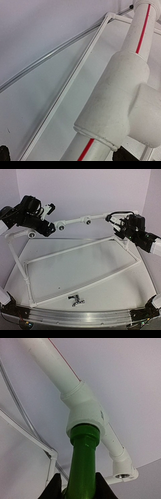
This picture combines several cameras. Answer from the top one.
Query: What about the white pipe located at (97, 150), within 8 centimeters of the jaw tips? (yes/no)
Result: Yes.
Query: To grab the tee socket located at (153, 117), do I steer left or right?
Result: Right, as far as I can tell.
